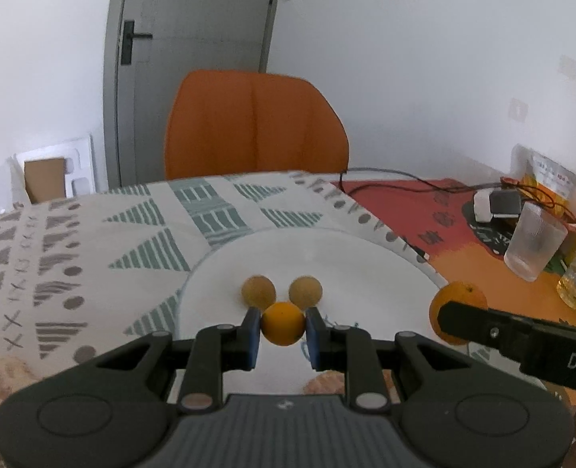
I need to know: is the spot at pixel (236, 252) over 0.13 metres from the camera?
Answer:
yes
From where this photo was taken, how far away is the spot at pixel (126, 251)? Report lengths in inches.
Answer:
approximately 10.0 inches
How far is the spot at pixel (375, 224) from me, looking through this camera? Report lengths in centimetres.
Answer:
approximately 35.1 centimetres
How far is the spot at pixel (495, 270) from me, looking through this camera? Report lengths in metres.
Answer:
approximately 0.353 metres
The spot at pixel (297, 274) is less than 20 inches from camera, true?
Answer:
yes
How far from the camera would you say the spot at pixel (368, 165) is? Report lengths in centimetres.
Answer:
approximately 103.5 centimetres
